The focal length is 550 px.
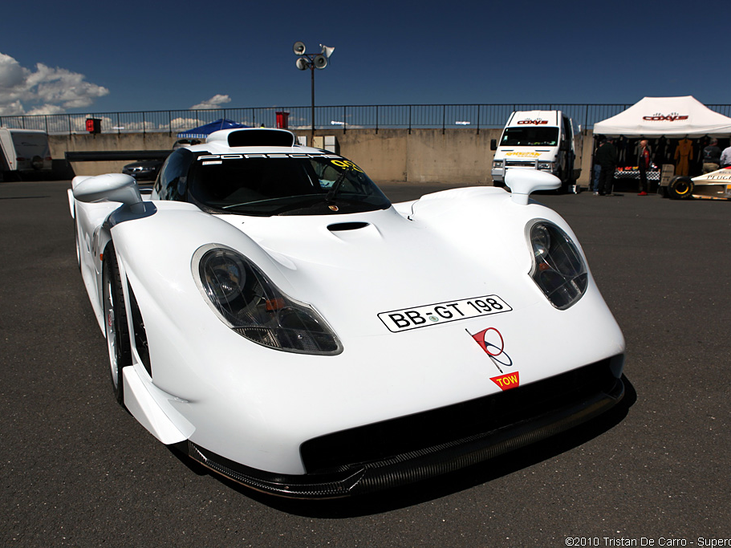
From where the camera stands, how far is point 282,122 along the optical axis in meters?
24.0

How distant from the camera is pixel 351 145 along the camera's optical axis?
75.1ft

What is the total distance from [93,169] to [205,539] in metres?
27.4

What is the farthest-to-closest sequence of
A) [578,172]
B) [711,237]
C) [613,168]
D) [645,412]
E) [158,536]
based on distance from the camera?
[578,172]
[613,168]
[711,237]
[645,412]
[158,536]

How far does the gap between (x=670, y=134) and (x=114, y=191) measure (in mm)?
17760

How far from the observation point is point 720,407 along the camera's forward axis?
8.16 feet

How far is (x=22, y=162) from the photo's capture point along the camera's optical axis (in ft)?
69.9

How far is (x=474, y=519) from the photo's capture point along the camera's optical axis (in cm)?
175

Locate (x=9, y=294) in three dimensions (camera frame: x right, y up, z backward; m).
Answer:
(-2.76, -0.15, -4.24)

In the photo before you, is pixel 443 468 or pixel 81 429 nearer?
pixel 443 468

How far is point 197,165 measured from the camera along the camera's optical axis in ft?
10.5

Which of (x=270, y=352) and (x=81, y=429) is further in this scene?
(x=81, y=429)

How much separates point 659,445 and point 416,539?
114 centimetres

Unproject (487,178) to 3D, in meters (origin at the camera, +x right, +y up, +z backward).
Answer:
(4.78, 3.75, -21.60)

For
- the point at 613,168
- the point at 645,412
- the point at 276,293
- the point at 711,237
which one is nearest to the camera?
the point at 276,293

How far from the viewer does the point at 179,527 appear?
5.57 ft

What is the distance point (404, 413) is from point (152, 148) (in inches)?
1022

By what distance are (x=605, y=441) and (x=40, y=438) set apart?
2249 millimetres

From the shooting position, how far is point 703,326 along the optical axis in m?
3.61

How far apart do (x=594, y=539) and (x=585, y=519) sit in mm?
83

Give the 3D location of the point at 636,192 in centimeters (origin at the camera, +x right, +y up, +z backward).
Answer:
(820, 245, -1668)

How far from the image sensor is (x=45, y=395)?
253cm
